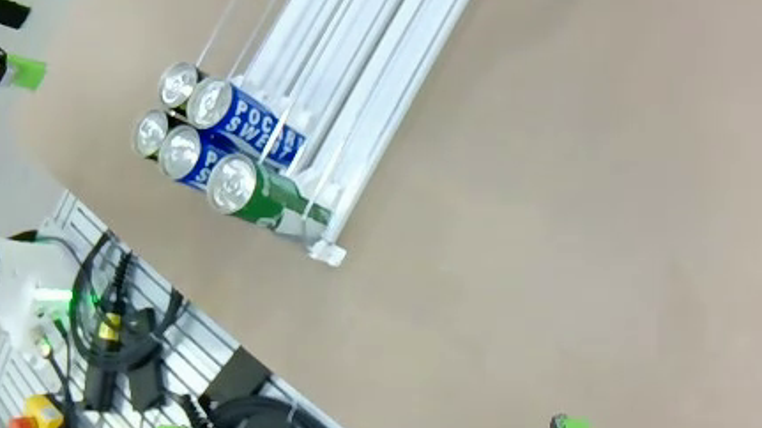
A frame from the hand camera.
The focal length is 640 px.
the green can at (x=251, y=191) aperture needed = 47 millimeters.
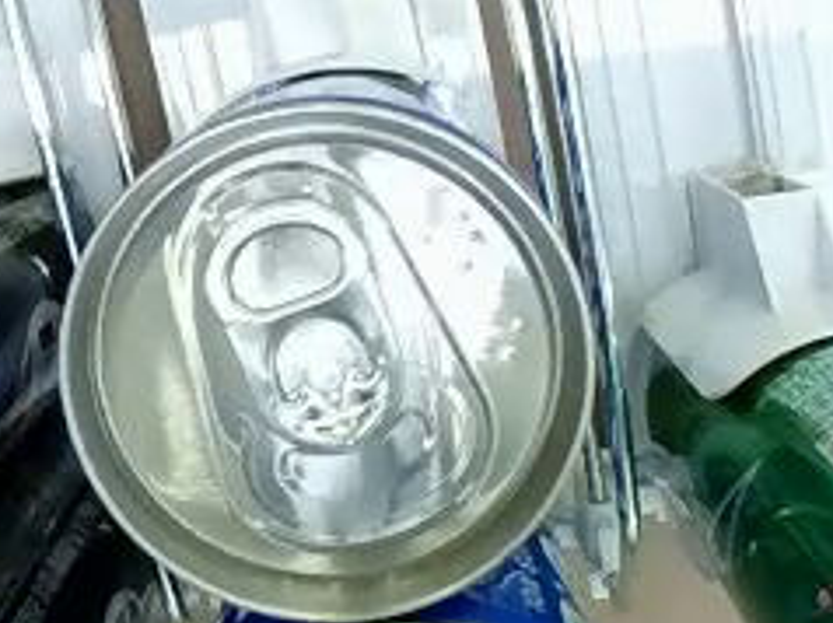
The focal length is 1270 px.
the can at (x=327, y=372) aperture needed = 51 millimeters.
